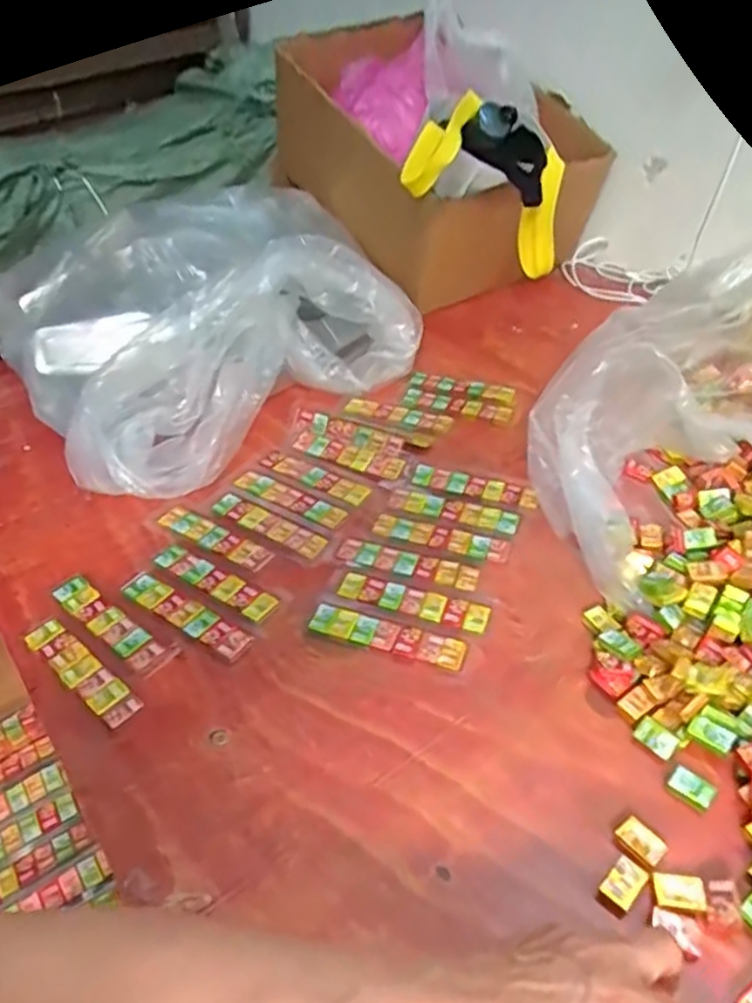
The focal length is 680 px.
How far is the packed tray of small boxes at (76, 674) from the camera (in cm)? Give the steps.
Edges: (35, 627), (129, 718)
Physical span ≈ 9.5 cm
Apparent span = √((129 - 35)² + (718 - 627)²) = 131 px
Distance from the camera = focal length × physical span / apparent span = 680 × 9.5 / 131 = 49.3 cm
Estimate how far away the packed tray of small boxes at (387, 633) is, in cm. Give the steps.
Edges: (311, 616), (465, 658)
Physical span ≈ 12.0 cm
Apparent span = √((465 - 311)² + (658 - 616)²) = 160 px
Distance from the camera = focal length × physical span / apparent span = 680 × 12.0 / 160 = 51.0 cm
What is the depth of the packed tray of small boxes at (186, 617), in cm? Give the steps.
Edges: (131, 579), (244, 652)
Physical span ≈ 10.5 cm
Apparent span = √((244 - 131)² + (652 - 579)²) = 135 px
Distance from the camera = focal length × physical span / apparent span = 680 × 10.5 / 135 = 52.9 cm
